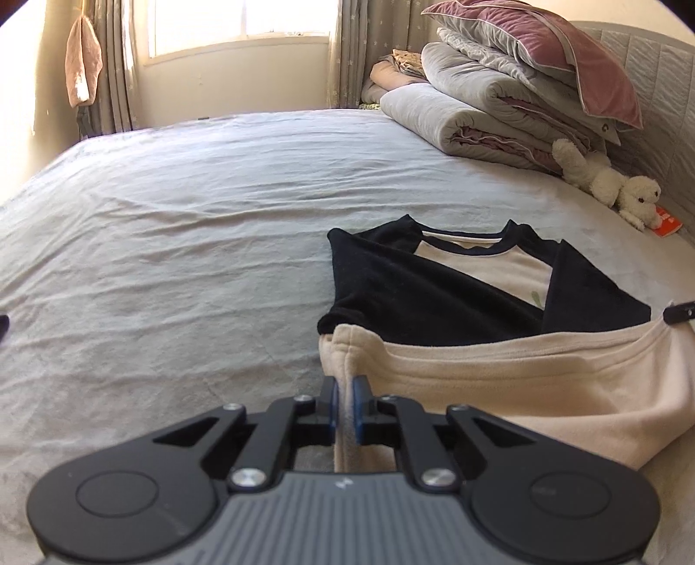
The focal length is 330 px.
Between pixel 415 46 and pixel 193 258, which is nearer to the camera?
pixel 193 258

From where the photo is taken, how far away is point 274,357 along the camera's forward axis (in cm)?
21.9

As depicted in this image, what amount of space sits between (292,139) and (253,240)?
1.722 feet

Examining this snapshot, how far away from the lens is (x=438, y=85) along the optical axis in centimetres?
79.5

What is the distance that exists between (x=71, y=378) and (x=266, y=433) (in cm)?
21.8

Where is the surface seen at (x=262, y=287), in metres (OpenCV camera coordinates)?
(-0.070, -0.016, 0.277)

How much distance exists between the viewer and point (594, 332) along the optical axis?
22.8 centimetres

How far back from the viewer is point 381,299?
0.821 feet

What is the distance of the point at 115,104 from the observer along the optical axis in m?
1.506

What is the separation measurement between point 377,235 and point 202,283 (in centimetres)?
18.6

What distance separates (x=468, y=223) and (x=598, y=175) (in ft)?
1.615

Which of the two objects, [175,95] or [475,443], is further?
[175,95]

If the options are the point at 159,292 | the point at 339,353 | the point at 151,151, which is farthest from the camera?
the point at 151,151

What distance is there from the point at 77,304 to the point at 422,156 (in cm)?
68.8

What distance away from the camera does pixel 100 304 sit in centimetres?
25.0

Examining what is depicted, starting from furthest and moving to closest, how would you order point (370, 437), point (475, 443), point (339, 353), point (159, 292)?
point (159, 292)
point (339, 353)
point (370, 437)
point (475, 443)

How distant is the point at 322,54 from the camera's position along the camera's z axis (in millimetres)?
1794

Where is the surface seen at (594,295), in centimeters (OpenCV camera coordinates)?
(27.1, -1.1, 27.5)

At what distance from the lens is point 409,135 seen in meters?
0.833

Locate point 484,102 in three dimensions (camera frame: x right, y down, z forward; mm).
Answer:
(328, -474, 595)

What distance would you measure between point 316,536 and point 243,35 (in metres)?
2.621

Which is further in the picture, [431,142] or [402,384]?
[431,142]

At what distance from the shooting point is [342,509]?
52 mm
